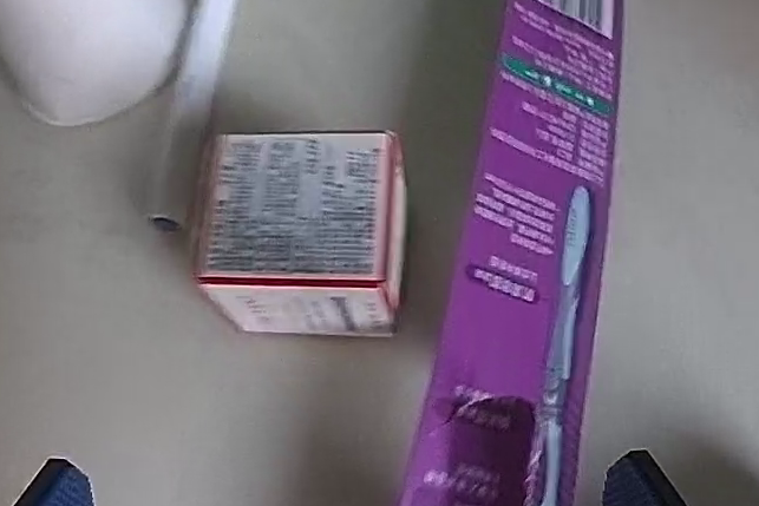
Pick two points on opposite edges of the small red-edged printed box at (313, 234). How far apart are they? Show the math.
Actual size: about 4.8 cm
Endpoints: (192, 234), (405, 234)
Apparent size = 405 - 192 = 213 px
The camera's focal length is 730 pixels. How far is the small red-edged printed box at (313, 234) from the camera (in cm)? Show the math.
Depth = focal length * actual size / apparent size = 730 * 4.8 / 213 = 16.5 cm
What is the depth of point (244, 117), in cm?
22.2
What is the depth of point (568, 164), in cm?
18.5
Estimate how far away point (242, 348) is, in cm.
19.5
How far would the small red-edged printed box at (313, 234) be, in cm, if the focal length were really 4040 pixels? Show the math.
Depth = focal length * actual size / apparent size = 4040 * 4.8 / 213 = 91.0 cm
